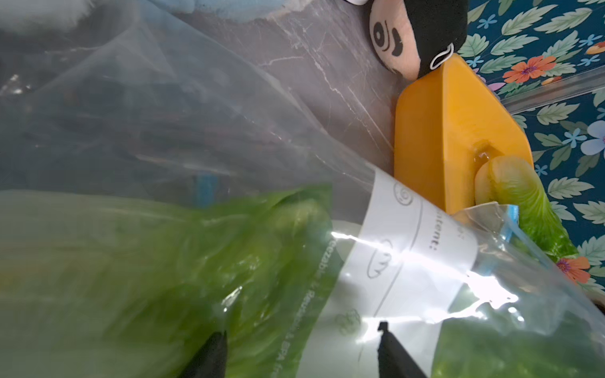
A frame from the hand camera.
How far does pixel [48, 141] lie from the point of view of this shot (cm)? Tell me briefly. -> From the viewpoint of this photo, pixel [48, 141] is 13.9 cm away.
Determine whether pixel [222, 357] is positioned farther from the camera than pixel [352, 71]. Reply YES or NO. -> NO
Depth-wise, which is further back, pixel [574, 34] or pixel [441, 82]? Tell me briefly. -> Of the two, pixel [574, 34] and pixel [441, 82], the farther is pixel [574, 34].
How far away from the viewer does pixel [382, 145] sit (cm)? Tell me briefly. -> Measured from the camera, pixel [382, 145] is 31.8 cm away.
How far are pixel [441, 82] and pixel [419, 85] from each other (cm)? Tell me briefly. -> The direct distance between pixel [441, 82] and pixel [419, 85] works out to 3.3 cm.
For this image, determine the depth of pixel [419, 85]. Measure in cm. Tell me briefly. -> In camera coordinates, pixel [419, 85] has a depth of 30.8 cm.
